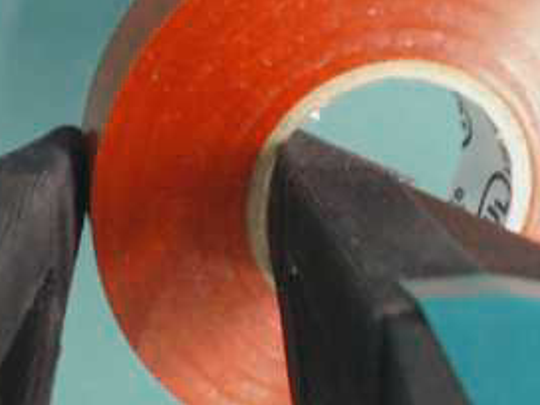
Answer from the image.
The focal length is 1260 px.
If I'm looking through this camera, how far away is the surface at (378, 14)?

133 millimetres.

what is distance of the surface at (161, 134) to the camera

135 millimetres.

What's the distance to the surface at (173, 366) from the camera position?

147 millimetres.

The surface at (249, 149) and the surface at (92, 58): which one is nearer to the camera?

The surface at (249, 149).

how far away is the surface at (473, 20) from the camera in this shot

135 millimetres.

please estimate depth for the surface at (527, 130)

140 millimetres.

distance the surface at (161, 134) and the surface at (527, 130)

39 millimetres.

